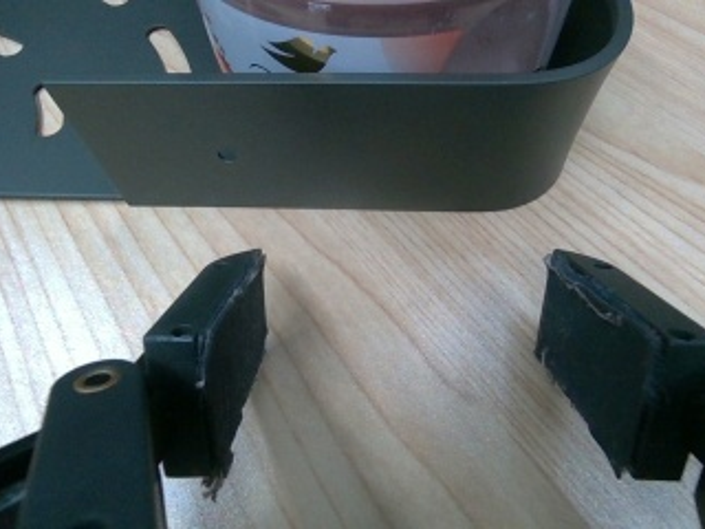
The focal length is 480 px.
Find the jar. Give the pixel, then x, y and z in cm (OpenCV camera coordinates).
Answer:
(375, 38), at (0.4, -4.1, 8.7)

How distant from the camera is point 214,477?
68mm

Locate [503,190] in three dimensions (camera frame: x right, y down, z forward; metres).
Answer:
(0.038, -0.018, 0.119)

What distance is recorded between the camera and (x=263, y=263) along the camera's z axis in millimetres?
89

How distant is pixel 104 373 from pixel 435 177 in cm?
8.1

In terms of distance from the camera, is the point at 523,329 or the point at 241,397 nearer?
the point at 241,397

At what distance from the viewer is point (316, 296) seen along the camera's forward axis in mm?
114

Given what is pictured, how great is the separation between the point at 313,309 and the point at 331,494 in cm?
4.0

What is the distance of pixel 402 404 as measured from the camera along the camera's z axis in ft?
0.332

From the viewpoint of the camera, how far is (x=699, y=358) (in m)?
0.060

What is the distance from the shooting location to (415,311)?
112mm

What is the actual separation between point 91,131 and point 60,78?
0.042 feet

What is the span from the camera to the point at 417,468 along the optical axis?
0.311ft

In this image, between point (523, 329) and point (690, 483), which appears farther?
point (523, 329)

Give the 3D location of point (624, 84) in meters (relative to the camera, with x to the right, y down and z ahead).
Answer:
(0.084, -0.056, 0.146)

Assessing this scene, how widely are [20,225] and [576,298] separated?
0.135m

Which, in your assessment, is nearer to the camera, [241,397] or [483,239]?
[241,397]

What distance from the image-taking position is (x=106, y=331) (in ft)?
0.366
